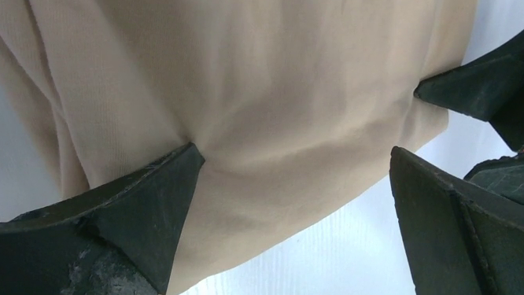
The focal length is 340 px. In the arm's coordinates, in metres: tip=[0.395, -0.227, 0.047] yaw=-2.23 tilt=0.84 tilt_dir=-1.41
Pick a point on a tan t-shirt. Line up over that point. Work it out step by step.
Tan t-shirt: pixel (253, 40)
Where the gripper would land: (260, 136)
Gap right in the picture ≈ -0.002 m
Gap up in the picture ≈ 0.047 m
Picture right, in the arm's axes = (cos(yaw), sin(yaw)) = (cos(-2.23), sin(-2.23)) = (-0.612, -0.790)
Picture up, in the arm's axes = (-sin(yaw), cos(yaw)) = (0.790, -0.612)
Move = gap right × picture right + gap up × picture up = -0.002 × (-0.612, -0.790) + 0.047 × (0.790, -0.612) = (0.038, -0.027) m
New position = tip + move = (0.395, -0.227) + (0.038, -0.027) = (0.433, -0.254) m
Distance to move = √(0.038² + (-0.027)²) = 0.047 m
Lined up already (within 0.02 m)? 0.047 ≥ 0.02, so no
